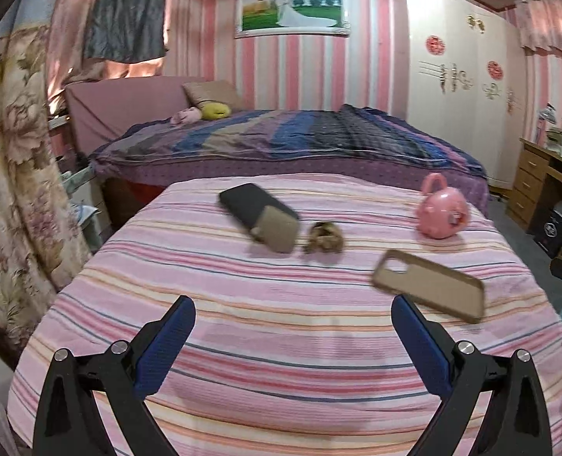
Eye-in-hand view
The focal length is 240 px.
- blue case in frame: No
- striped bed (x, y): <252, 372>
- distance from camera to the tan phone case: 242mm
